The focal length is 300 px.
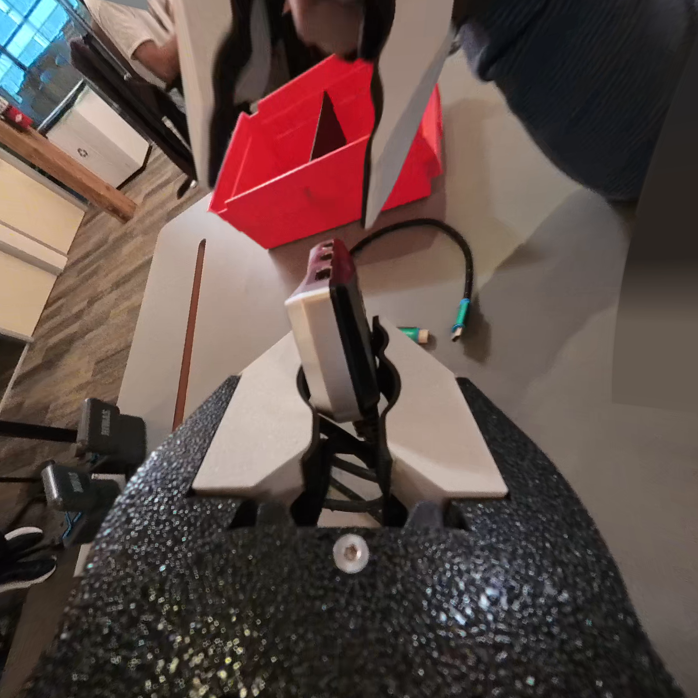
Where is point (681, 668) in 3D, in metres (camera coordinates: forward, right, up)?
(0.155, 0.174, -0.166)

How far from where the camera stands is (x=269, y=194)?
1.184ft

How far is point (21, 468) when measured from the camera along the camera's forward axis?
2.12 metres

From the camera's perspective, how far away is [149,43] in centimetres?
136.2

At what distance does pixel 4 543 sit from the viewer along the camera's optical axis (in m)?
1.39

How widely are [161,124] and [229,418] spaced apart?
87.63 inches

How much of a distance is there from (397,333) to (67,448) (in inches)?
105.11

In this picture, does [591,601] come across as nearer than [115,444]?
Yes

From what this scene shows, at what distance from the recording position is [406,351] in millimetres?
107

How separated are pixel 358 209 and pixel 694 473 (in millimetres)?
380

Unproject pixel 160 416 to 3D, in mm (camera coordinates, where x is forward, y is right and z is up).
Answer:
(440, -279, -100)

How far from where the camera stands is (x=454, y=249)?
317 mm

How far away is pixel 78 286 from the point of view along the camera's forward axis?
3037 mm

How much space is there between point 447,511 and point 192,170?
230.4 cm

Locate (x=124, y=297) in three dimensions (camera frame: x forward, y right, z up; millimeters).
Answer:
(2419, -1834, 423)

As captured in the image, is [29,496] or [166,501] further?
[29,496]

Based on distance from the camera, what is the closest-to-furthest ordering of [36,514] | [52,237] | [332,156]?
1. [332,156]
2. [36,514]
3. [52,237]

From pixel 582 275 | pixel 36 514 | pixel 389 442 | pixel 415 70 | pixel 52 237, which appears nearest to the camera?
pixel 389 442

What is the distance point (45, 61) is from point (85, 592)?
5.85 m

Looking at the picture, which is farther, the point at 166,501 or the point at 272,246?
the point at 272,246

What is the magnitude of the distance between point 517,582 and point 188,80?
162 millimetres

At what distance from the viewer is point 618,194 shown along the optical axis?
0.23 metres

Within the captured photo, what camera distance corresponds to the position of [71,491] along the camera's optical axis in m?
0.34
